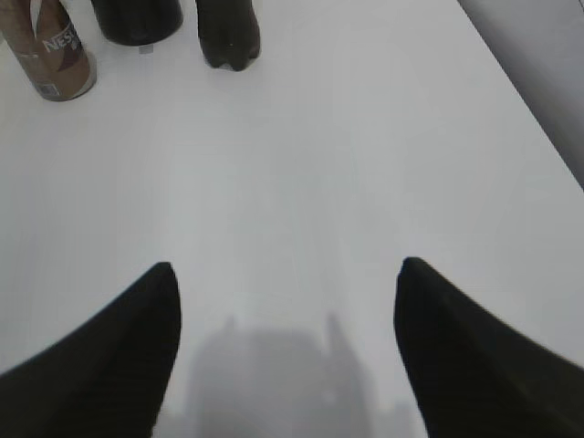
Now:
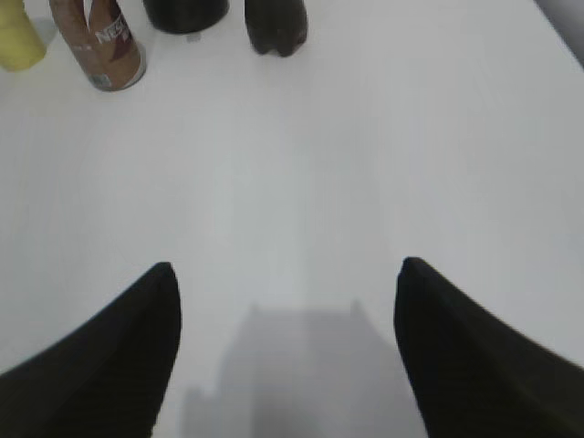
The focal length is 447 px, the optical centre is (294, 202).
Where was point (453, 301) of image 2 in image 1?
on the gripper
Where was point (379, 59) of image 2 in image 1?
out of view
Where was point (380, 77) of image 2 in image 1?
out of view
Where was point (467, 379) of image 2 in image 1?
on the gripper
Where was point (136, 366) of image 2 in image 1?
on the gripper
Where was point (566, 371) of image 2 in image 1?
on the gripper
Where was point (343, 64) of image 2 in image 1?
out of view
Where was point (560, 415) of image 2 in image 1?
on the gripper
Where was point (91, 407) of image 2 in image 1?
on the gripper
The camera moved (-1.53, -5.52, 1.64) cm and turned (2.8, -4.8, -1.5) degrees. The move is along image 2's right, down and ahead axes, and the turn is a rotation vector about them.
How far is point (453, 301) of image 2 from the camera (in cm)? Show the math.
Same point in image 1: it moves with the camera, so can't triangulate
Depth ≈ 9.4 cm
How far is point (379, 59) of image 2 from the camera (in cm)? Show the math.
Same point in image 1: out of view, so can't triangulate
Depth ≈ 41.9 cm
